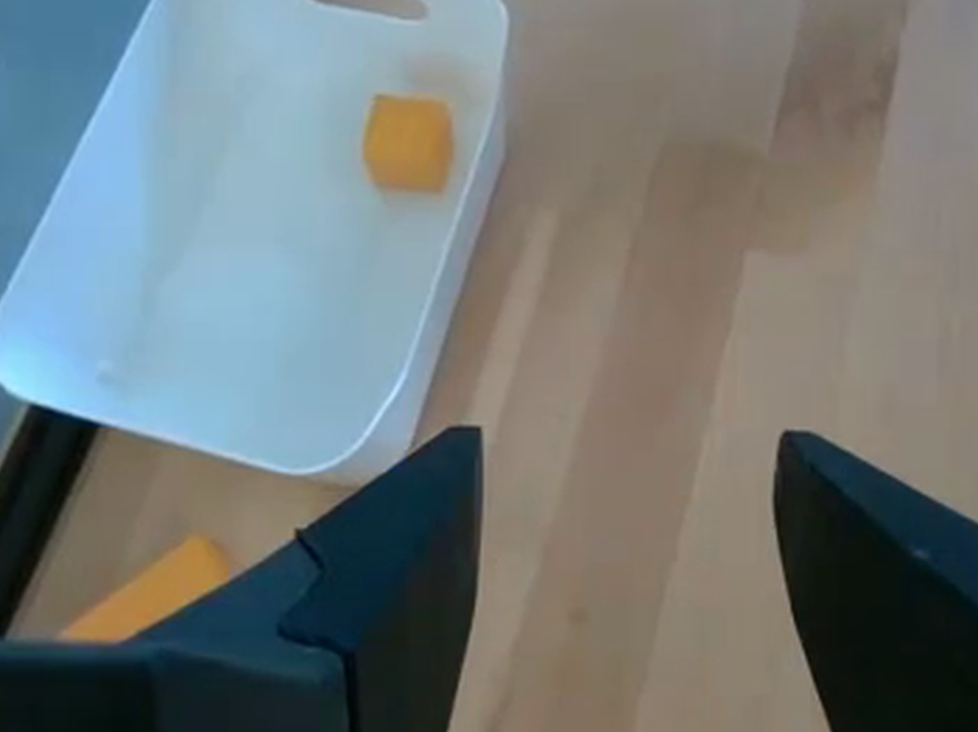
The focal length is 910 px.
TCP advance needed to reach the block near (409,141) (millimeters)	296
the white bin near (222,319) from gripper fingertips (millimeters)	325
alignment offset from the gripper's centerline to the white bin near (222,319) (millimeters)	left: 155, then down: 82
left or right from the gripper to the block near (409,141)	left
